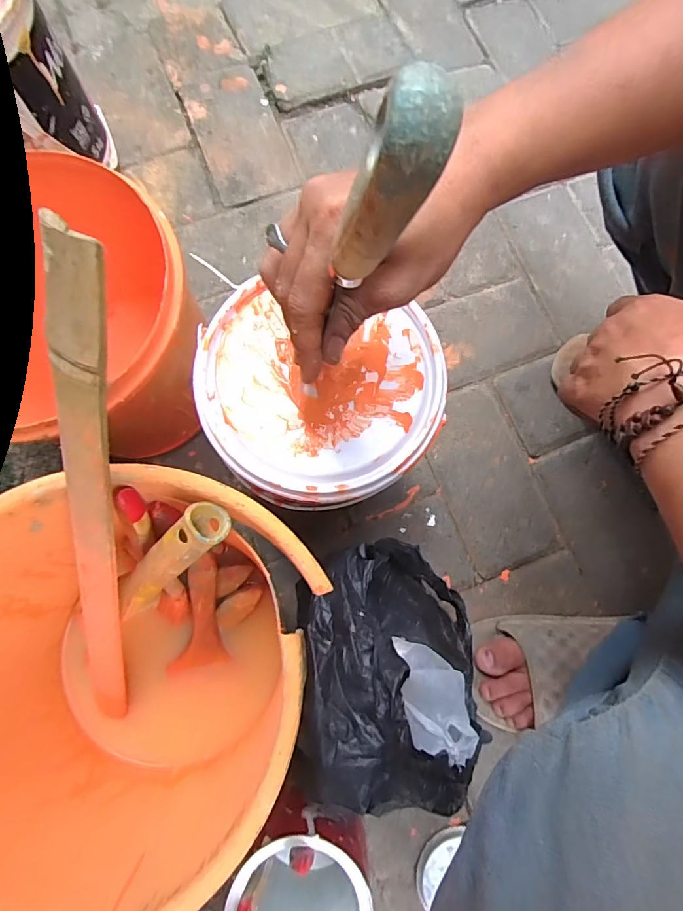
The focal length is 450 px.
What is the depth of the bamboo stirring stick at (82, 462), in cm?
27.9
